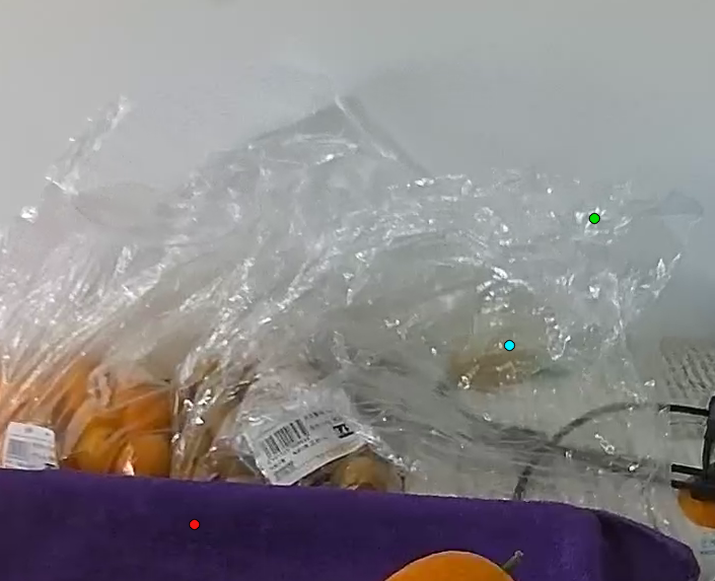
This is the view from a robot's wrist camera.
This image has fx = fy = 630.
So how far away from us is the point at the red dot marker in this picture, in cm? 26.9 cm
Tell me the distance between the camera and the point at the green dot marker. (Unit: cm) 24.7 cm
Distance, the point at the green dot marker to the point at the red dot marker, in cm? 22.3 cm
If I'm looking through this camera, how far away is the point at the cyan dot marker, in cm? 32.1 cm
